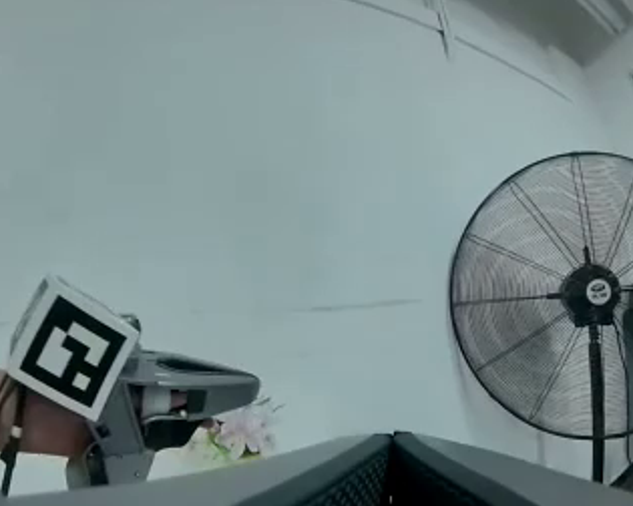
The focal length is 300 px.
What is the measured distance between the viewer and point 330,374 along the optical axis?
654mm

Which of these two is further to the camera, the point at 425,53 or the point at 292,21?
the point at 425,53

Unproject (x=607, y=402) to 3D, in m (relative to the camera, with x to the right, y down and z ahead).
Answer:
(0.776, 0.402, 0.519)

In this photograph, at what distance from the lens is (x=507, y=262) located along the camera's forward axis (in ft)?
2.365

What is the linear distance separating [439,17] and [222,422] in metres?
1.550

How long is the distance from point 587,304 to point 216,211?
0.895 metres

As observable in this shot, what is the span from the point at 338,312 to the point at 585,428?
743 mm

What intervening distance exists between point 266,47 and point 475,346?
103.1 centimetres

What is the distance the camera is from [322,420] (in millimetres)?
620

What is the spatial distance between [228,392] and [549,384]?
81.6 centimetres

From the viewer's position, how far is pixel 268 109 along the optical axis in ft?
2.566

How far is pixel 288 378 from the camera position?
63.3 centimetres

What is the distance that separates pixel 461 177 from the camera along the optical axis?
2.899 ft

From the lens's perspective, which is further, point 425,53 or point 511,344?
point 425,53

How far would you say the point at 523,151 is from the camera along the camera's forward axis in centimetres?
100.2

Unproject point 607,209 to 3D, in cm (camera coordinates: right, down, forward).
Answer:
(75.0, -14.3, 57.2)

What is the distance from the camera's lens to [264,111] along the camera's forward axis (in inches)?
30.68

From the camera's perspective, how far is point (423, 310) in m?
0.745

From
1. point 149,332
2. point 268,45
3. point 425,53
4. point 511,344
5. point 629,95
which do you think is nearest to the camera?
point 149,332

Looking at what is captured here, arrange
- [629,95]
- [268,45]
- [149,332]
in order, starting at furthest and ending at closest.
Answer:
1. [629,95]
2. [268,45]
3. [149,332]

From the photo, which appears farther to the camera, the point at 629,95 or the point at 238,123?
the point at 629,95

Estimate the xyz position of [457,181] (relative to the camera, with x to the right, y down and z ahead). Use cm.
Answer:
(42.6, -23.3, 87.4)

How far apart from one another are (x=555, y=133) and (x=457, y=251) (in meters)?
0.972
